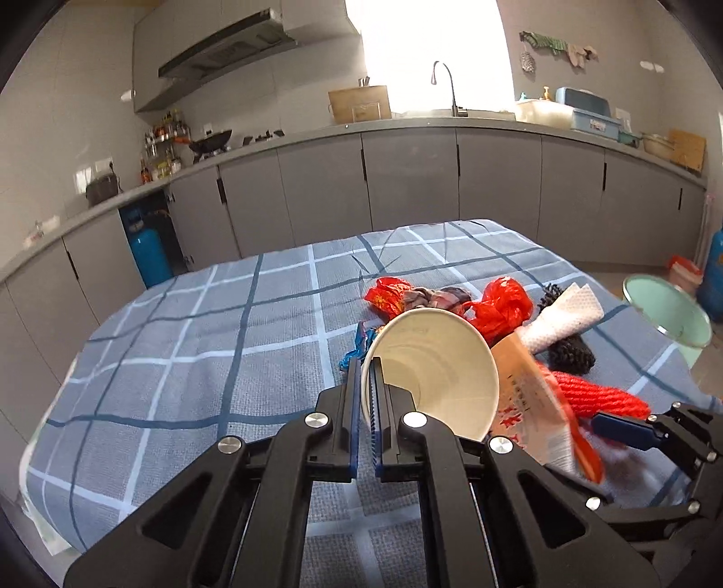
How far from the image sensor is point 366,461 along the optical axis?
178 mm

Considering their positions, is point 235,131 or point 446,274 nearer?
point 446,274

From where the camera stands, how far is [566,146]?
0.91 metres

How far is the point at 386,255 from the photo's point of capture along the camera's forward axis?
0.47 m

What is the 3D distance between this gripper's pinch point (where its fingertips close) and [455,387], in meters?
0.05

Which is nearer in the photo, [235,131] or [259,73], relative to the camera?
[259,73]

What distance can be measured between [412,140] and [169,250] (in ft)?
5.50

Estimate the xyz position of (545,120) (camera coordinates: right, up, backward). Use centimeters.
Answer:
(85.5, 82.3, -89.6)

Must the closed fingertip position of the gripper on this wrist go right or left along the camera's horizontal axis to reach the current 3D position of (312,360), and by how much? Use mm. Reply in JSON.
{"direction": "left", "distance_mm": 51}

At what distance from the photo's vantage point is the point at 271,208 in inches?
53.91

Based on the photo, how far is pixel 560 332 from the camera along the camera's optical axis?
8.39 inches

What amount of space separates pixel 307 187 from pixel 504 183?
0.95 m

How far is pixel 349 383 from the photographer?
0.324 ft

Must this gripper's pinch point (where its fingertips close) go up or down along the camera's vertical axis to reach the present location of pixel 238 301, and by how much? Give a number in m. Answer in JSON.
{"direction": "up", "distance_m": 0.028}

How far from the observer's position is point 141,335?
13.63 inches

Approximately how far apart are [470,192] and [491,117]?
738 mm

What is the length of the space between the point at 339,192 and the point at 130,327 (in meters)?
1.10

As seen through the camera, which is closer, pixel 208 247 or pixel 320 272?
pixel 320 272

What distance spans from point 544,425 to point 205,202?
1.75m

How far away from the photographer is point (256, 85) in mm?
1448

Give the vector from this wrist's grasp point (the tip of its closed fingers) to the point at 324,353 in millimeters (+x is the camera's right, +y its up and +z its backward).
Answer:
(-40, -25, -159)

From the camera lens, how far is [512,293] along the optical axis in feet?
0.87

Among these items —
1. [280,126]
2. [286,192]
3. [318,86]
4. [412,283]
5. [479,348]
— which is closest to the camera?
[479,348]

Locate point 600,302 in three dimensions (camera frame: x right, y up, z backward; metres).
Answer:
(0.334, -0.007, -0.285)

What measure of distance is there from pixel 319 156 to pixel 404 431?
133.5 centimetres

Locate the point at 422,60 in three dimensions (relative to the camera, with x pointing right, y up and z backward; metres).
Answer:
(0.372, 1.463, -1.234)

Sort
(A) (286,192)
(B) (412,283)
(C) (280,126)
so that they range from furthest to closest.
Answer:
(C) (280,126) → (A) (286,192) → (B) (412,283)
